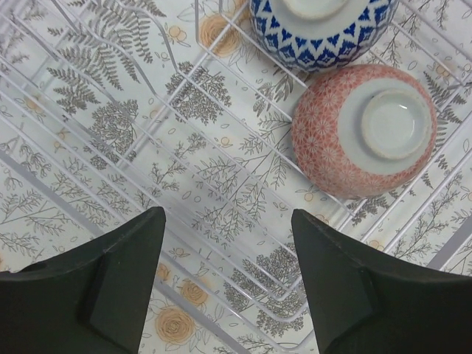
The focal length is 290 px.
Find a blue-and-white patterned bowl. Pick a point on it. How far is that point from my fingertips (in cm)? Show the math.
Where the fingertips would meet: at (227, 214), depth ≈ 14.9 cm
Blue-and-white patterned bowl: at (313, 36), depth ≈ 20.3 cm
Ahead = object depth - fingertip depth = 20.3 - 14.9 = 5.4 cm
Right of the fingertips ≈ 6.0 cm
Down from the fingertips ≈ -11.9 cm
Total distance = sqrt(ahead^2 + right^2 + down^2) = sqrt(5.4^2 + 6.0^2 + (-11.9)^2) = 14.4 cm
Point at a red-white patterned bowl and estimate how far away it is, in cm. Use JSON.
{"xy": [366, 123], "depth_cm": 19.6}
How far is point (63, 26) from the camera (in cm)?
27.6
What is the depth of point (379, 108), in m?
0.197
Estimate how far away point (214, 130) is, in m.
0.278
